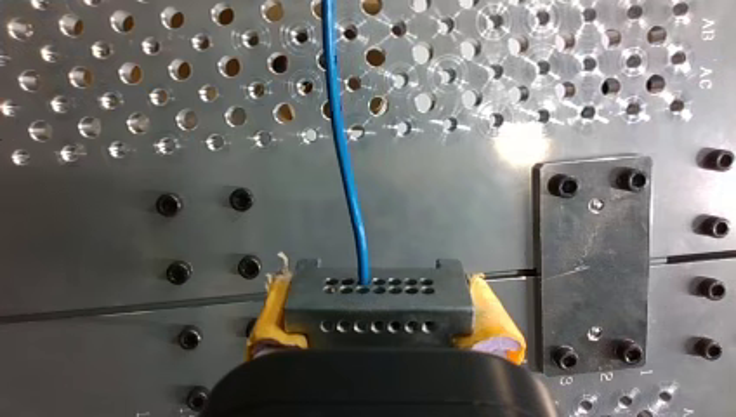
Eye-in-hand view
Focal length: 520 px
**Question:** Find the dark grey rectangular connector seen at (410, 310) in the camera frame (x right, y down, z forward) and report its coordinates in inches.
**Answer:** (0.3, 0.7, 4.3)

